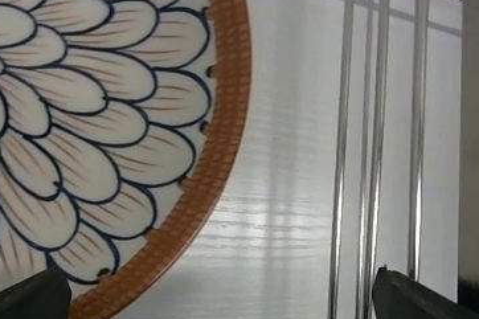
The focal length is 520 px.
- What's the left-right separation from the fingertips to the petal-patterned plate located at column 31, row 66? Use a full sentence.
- The off-center distance of the petal-patterned plate located at column 31, row 66 from the gripper centerline is 2.6 inches left.
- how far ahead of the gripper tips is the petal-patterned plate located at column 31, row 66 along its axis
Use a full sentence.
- The remaining forward travel before the fingers are even with the petal-patterned plate located at column 31, row 66 is 2.9 inches.
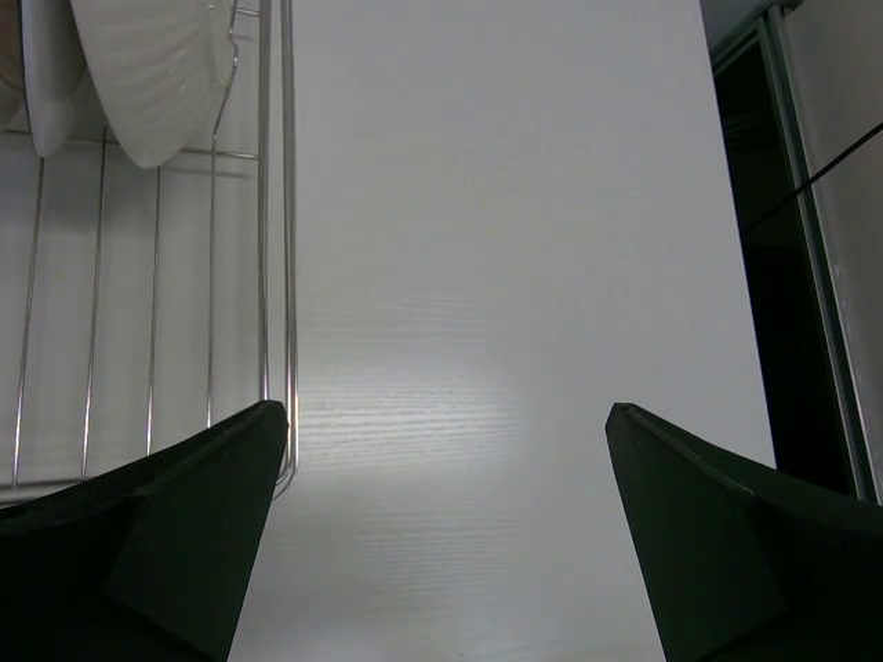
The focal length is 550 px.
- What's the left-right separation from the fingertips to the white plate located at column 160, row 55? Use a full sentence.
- The off-center distance of the white plate located at column 160, row 55 from the gripper centerline is 4.6 inches left.
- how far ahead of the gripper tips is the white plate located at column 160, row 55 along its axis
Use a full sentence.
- The remaining forward travel before the fingers are even with the white plate located at column 160, row 55 is 6.1 inches.
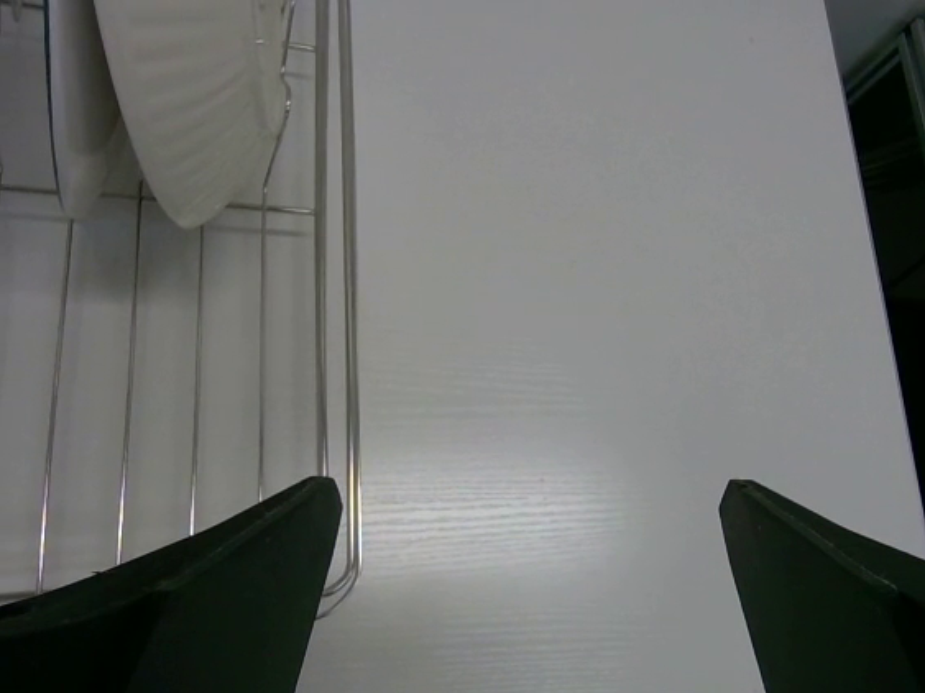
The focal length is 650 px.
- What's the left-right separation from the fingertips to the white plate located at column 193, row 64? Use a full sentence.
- The off-center distance of the white plate located at column 193, row 64 from the gripper centerline is 4.6 inches left.
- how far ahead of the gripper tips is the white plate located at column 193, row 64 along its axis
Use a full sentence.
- The remaining forward travel before the fingers are even with the white plate located at column 193, row 64 is 6.1 inches.
